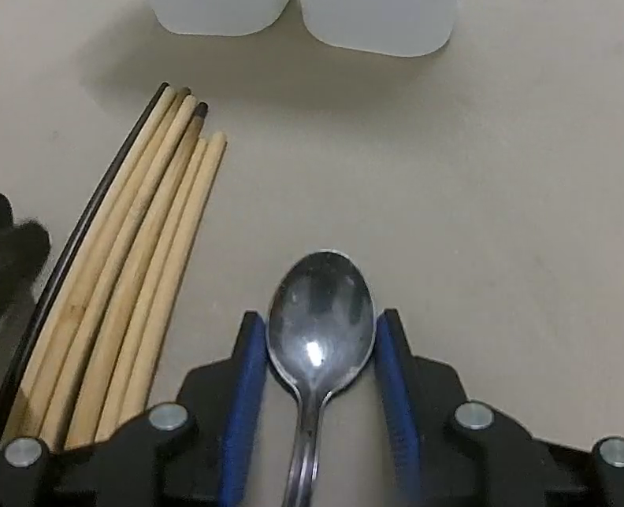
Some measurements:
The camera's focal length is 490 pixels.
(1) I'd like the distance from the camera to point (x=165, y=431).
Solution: 3.0 inches.
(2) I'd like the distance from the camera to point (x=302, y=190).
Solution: 6.2 inches.
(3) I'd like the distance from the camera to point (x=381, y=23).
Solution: 6.8 inches.
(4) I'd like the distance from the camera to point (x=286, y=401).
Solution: 4.8 inches.
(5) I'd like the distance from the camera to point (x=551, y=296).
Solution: 5.1 inches.
